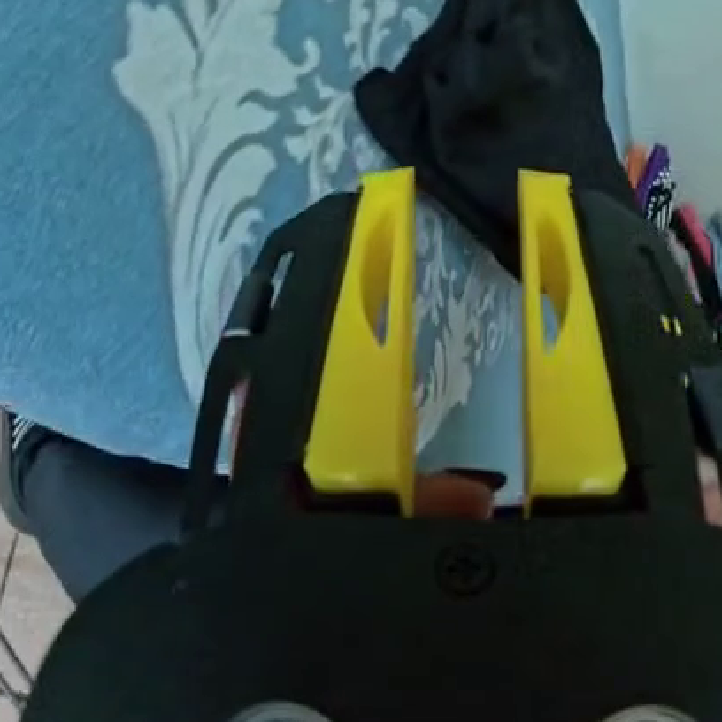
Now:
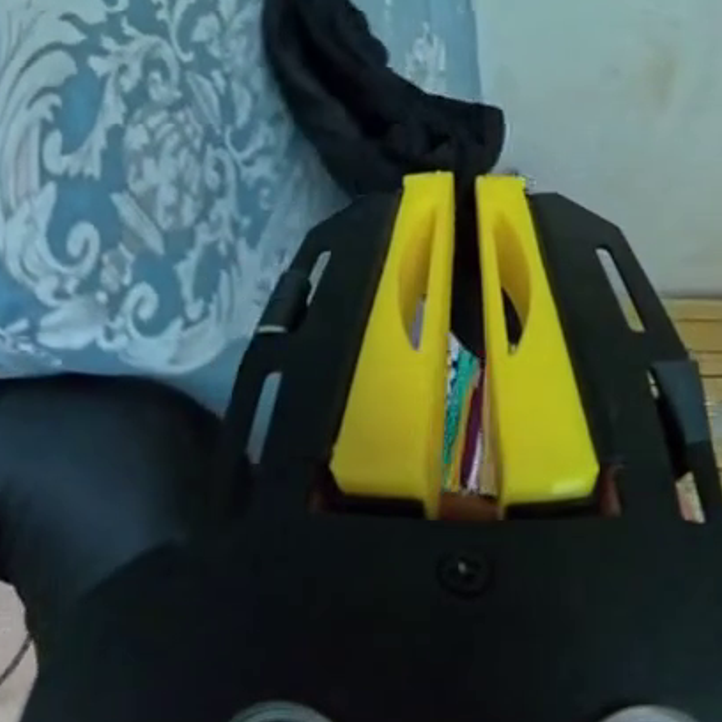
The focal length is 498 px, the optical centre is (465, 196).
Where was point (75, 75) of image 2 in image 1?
[274, 171]
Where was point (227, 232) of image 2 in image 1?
[437, 295]
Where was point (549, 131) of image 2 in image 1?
[694, 100]
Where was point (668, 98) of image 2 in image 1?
out of view
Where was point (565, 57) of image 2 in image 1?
[712, 23]
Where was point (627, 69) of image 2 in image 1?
out of view
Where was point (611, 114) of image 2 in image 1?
out of view
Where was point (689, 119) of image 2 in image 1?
out of view
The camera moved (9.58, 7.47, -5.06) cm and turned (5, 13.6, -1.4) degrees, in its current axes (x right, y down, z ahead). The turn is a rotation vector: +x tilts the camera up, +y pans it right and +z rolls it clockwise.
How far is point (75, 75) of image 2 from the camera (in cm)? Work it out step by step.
Match in image 1: (274, 171)
Lens distortion: too large to triangulate
Depth: about 23.6 cm
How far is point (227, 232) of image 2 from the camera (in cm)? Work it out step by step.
Match in image 1: (437, 295)
Lens distortion: too large to triangulate
Depth: about 40.3 cm
